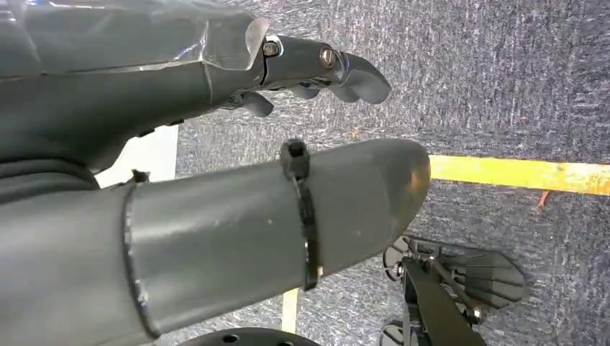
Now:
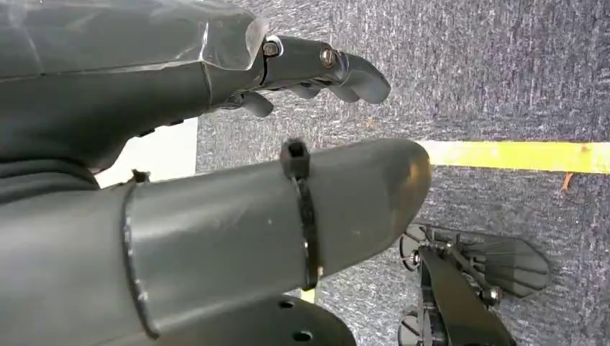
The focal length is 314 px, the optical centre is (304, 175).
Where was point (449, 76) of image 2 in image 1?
[435, 91]
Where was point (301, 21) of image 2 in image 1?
[288, 26]
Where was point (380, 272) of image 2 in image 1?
[363, 280]
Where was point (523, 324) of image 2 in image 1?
[499, 334]
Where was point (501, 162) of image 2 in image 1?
[482, 177]
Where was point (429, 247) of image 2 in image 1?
[412, 259]
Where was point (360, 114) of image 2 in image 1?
[346, 124]
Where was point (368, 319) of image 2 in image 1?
[350, 327]
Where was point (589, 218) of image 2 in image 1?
[562, 233]
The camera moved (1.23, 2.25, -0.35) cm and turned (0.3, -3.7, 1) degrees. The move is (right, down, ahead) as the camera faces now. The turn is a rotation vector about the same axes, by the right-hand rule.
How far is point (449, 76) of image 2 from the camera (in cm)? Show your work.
Same point in image 1: (435, 91)
Lens distortion: small
With the camera's turn undone = (435, 91) rotated by (-0.3, 3.7, -1) degrees = (458, 88)
Shift in y = 88 - 76 = 12 px
Pixels from centre = 88 - 175 = -87 px
Depth = (focal length * move down - pixels from centre * move ahead) / shift = (314 * 2.25 - (-87) * (-0.35)) / 12 = (706.5 - 30.45) / 12 = 676.05 / 12 = 56.3 cm
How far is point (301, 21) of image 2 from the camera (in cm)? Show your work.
Same point in image 1: (288, 26)
Lens distortion: small
With the camera's turn undone = (288, 26) rotated by (-0.3, 3.7, -1) degrees = (306, 28)
Shift in y = 28 - 21 = 7 px, too small to triangulate
Depth by eye ≈ 78.9 cm
